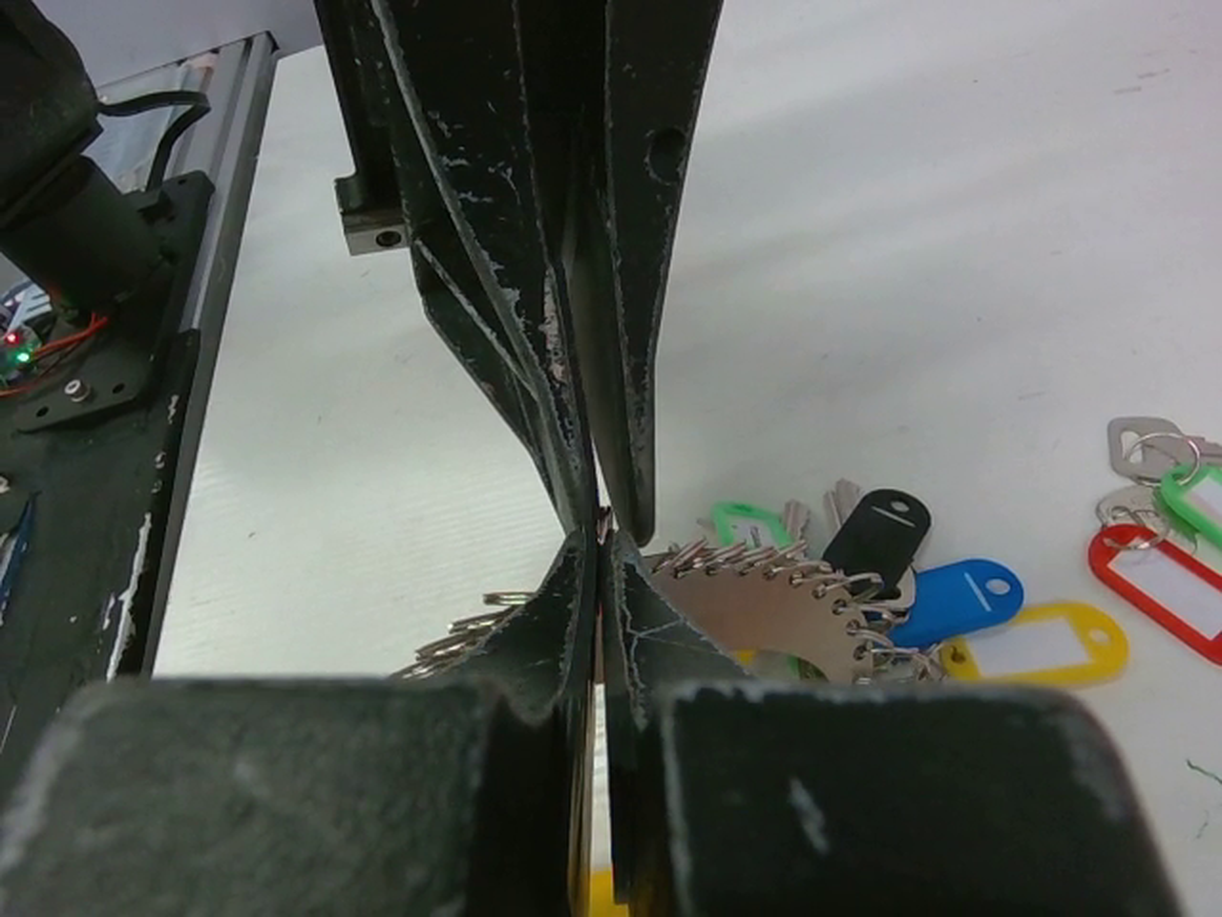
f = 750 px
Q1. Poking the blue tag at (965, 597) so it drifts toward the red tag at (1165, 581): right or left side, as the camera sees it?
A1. Left.

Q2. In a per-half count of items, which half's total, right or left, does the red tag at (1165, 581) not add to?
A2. Left.

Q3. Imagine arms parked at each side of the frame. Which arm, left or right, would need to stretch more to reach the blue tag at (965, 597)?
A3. Left.

